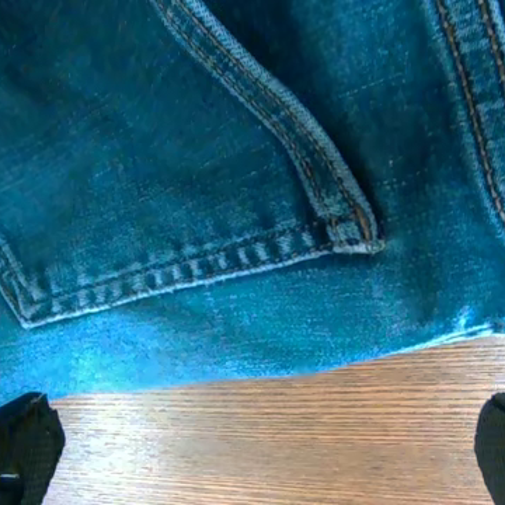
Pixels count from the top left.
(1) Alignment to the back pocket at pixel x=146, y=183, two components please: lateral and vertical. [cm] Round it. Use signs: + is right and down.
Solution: (-4, -3)
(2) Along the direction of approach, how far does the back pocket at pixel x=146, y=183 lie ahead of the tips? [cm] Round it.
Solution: 8
